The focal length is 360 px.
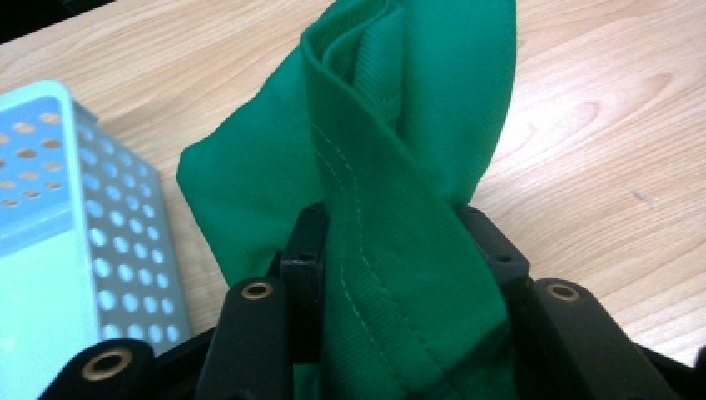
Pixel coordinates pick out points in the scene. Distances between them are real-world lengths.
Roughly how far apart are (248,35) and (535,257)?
10.16 inches

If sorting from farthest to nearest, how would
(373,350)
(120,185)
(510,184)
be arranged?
(510,184) → (120,185) → (373,350)

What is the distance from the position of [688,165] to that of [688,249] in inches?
1.97

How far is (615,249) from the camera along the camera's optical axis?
0.200m

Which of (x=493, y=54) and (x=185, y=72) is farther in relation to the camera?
(x=185, y=72)

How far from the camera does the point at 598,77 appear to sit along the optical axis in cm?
23.3

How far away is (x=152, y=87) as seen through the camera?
27.9 cm

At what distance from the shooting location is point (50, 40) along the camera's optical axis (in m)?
0.311

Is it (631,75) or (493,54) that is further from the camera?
(631,75)

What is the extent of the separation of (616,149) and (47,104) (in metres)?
0.319

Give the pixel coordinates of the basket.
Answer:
(75, 242)

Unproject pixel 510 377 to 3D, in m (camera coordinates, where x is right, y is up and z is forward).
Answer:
(0.028, -0.032, 0.065)

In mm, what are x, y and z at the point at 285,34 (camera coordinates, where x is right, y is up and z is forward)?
(-52, 128, 278)

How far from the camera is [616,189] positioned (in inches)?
8.28

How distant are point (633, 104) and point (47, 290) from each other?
397 millimetres

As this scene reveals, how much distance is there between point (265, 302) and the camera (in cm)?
6.5

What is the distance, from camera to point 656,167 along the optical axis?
0.692 feet

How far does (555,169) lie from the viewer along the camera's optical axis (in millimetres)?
218
